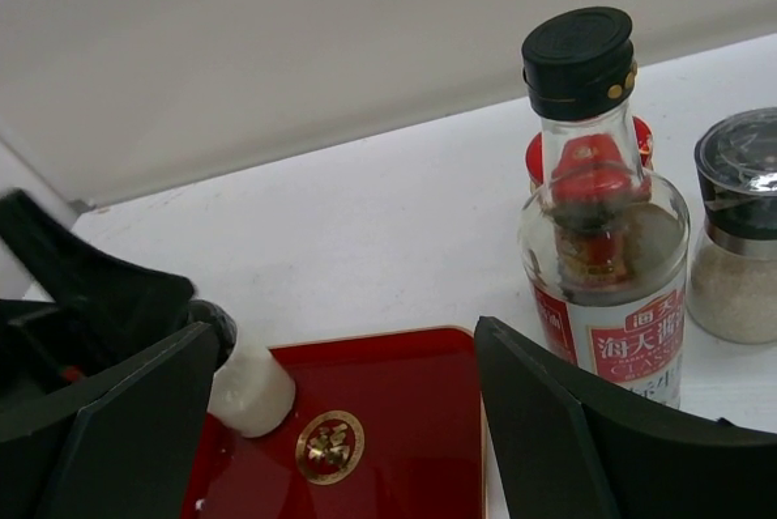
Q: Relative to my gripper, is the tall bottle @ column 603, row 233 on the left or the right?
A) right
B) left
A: A)
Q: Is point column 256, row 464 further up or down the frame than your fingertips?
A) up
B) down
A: B)
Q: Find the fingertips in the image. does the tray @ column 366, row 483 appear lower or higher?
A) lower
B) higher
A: A)
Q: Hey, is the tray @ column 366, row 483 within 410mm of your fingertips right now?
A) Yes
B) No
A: A)
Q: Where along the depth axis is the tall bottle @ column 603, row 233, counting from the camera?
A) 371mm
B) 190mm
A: B)
